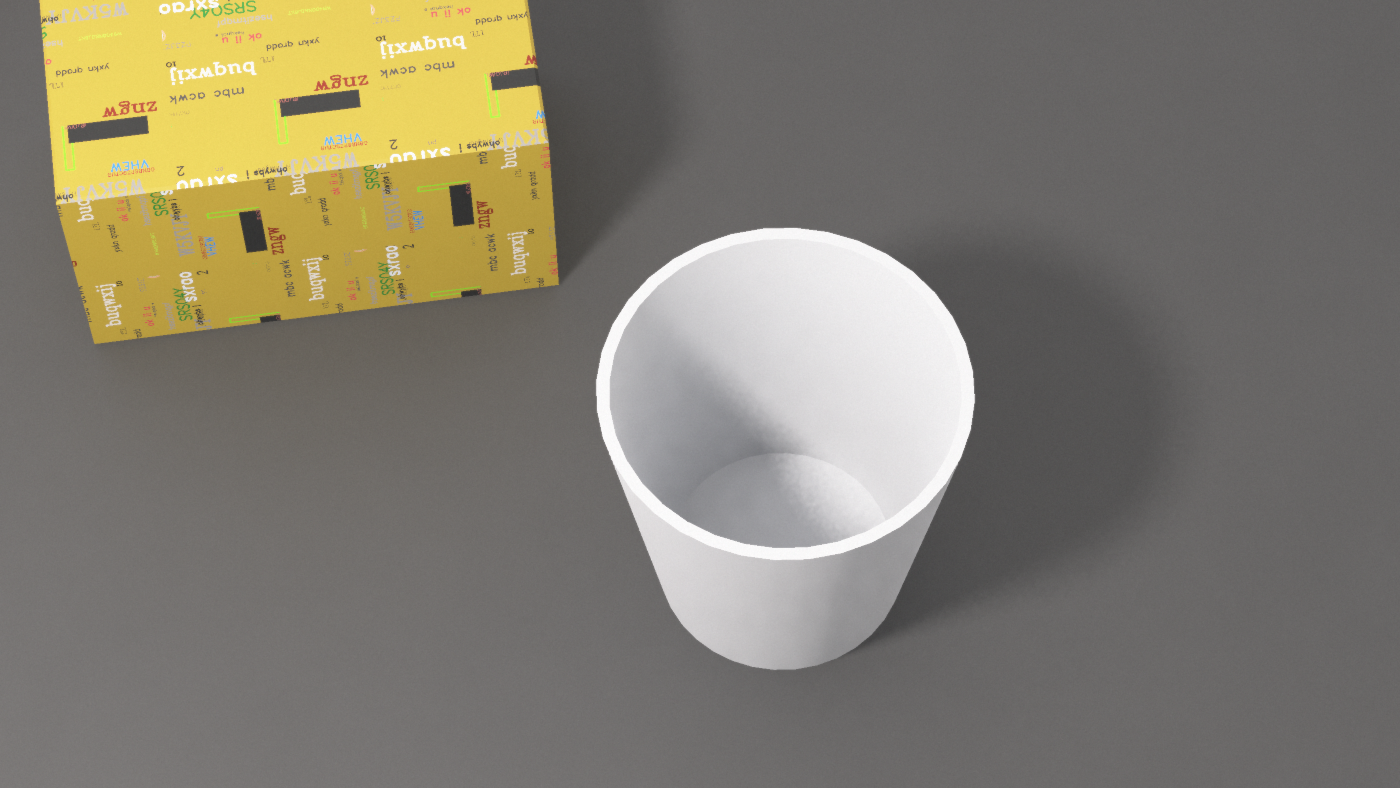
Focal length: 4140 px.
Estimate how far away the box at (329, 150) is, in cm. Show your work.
Physical size ≈ 12.1 cm
Endpoints: (54, 173), (546, 132)
Size in pixels = √((546 - 54)² + (173 - 132)²) = 494 px
Distance from the camera = focal length × physical size / size in pixels = 4140 × 12.1 / 494 = 101.4 cm
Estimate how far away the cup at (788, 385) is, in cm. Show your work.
Physical size ≈ 10.7 cm
Endpoints: (681, 621), (855, 240)
Size in pixels = √((855 - 681)² + (621 - 240)²) = 419 px
Distance from the camera = focal length × physical size / size in pixels = 4140 × 10.7 / 419 = 105.7 cm
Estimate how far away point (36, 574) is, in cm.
104.6
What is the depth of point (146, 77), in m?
1.032
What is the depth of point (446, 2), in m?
1.042
